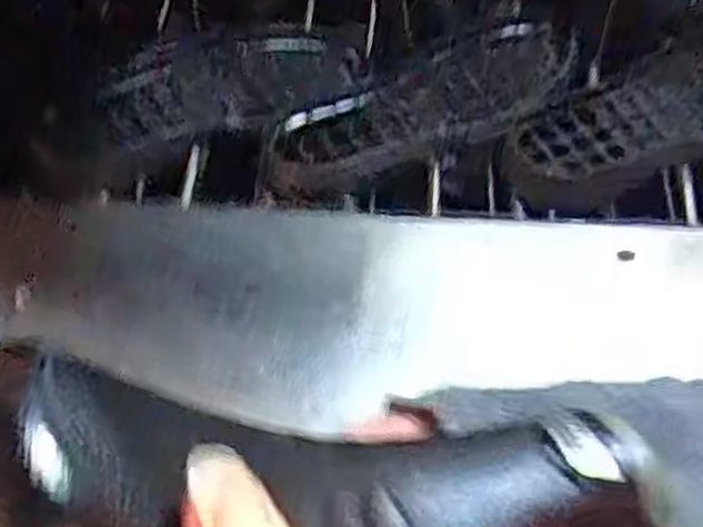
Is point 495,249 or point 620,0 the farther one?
point 620,0

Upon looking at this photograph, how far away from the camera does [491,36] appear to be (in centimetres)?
75.0

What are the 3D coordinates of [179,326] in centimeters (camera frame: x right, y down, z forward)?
(-11.6, 4.3, 58.7)

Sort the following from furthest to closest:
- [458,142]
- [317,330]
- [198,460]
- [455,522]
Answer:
[458,142]
[317,330]
[455,522]
[198,460]

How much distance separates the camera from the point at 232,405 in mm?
574

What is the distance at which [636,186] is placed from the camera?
2.318 feet

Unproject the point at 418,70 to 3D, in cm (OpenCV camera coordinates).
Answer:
(5.6, -16.1, 76.1)

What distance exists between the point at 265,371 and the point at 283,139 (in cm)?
22.3

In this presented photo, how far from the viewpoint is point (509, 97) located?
2.533 feet

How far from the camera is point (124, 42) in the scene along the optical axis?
719 millimetres

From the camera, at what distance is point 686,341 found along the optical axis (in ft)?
1.99

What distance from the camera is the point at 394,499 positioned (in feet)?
0.72

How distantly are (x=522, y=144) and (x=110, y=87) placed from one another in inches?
13.02

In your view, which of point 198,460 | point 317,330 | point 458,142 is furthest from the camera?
point 458,142

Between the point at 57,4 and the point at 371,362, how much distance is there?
1.233 ft

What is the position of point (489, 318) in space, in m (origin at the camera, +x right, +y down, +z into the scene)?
(0.096, 0.039, 0.612)

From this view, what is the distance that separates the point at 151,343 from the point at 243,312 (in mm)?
65

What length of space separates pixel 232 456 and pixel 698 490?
0.16 m

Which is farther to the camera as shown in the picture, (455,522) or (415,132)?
(415,132)

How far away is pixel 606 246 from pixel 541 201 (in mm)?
91

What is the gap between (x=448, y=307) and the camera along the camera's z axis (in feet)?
1.99

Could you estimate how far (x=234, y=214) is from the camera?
65.3cm

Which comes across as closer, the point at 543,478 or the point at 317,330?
the point at 543,478
